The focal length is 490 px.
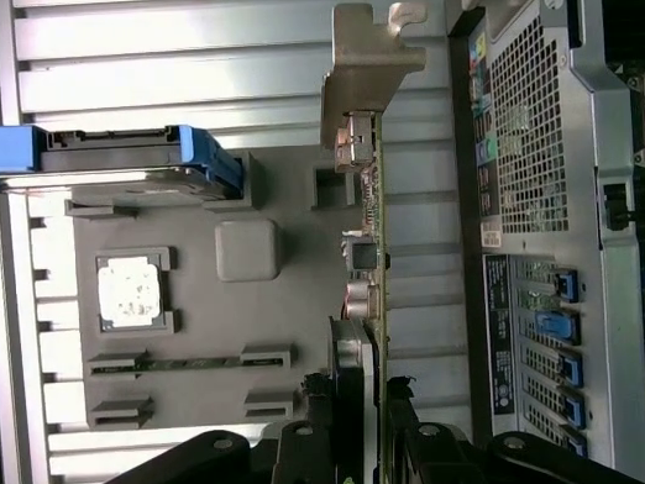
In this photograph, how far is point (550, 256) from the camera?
251 millimetres

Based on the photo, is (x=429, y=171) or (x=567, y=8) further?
(x=429, y=171)

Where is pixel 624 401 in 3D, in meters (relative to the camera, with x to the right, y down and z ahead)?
(0.130, 0.069, 0.203)

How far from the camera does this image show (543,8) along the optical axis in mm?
219

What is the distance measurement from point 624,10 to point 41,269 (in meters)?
0.47

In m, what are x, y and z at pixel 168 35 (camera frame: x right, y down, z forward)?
(-0.117, -0.157, 0.372)

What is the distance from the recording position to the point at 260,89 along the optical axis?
37.2 cm

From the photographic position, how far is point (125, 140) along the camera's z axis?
21.6 centimetres

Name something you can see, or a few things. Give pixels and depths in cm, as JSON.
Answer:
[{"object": "gpu", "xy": [363, 258], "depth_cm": 15.3}]

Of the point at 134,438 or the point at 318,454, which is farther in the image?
the point at 134,438

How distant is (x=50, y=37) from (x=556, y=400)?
0.44 m

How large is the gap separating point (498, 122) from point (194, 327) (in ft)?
0.84

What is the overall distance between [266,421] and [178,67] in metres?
0.27

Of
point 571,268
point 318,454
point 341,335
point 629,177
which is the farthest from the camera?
point 571,268

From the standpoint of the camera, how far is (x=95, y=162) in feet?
0.71

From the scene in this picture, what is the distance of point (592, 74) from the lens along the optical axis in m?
0.21

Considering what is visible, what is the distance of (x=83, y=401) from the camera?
373 millimetres

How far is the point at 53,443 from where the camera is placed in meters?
0.38
